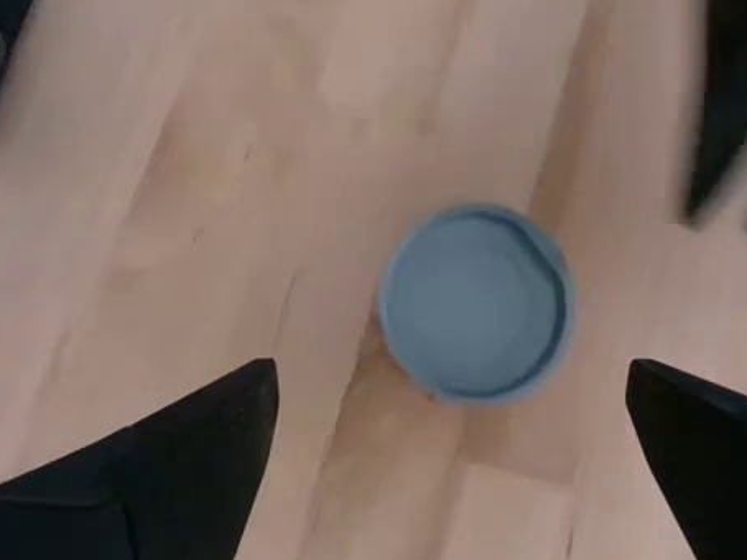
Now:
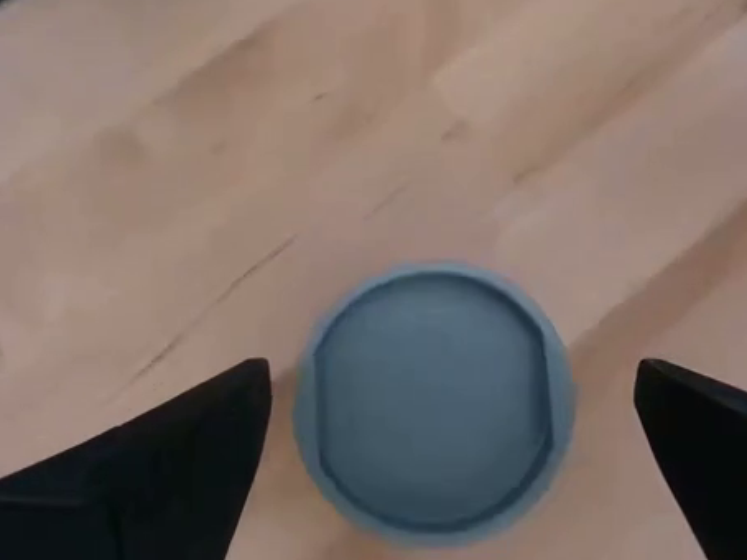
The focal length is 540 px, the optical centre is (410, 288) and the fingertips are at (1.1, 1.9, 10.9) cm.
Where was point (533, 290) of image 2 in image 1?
[482, 194]
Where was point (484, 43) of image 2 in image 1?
[335, 47]
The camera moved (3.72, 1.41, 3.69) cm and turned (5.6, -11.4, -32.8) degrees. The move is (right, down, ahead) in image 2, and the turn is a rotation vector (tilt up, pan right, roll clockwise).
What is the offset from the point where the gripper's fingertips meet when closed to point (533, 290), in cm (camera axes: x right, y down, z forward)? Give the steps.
Match in image 1: (482, 194)
Lens distortion: small
Without the rotation = (482, 194) rotated by (-5.6, 11.4, 32.8) degrees = (616, 329)
Parallax in x = 616 - 533 = 83 px
Pixels from centre = 616 - 410 = 206 px
Depth = (focal length * move right - pixels from centre * move ahead) / parallax = (540 * 3.72 - 206 * 3.69) / 83 = (2008.8 - 760.14) / 83 = 1248.66 / 83 = 15.0 cm
Right of the camera = (x - centre x) * depth / focal length = (533 - 410) * 15.0 / 540 = 3.4 cm
Down from the camera = (y - centre y) * depth / focal length = (290 - 288) * 15.0 / 540 = 0.1 cm
Offset = (right, down, depth) - fingertips = (3.4, 0.1, 15.0) - (1.1, 1.9, 10.9) = (2.3, -1.8, 4.1) cm
Between the fingers? no
